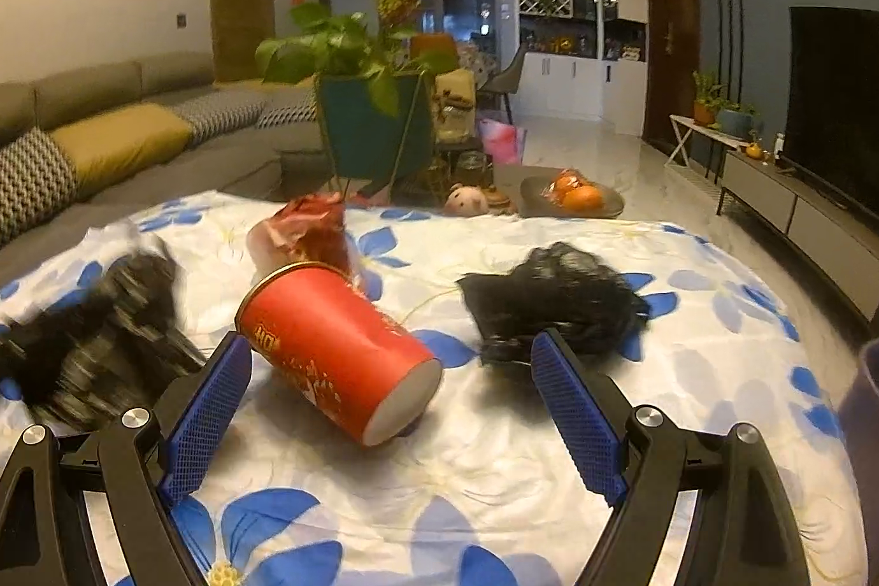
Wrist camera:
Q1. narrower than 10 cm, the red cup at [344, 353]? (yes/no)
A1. yes

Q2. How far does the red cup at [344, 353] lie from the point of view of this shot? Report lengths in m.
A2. roughly 0.156 m

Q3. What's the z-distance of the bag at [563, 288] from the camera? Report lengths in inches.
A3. roughly 6.6 in

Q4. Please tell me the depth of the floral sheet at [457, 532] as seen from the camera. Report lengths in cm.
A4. roughly 12.3 cm

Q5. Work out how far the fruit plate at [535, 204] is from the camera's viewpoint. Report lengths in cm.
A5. roughly 71.3 cm

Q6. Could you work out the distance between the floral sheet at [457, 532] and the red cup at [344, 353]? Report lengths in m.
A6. roughly 0.090 m

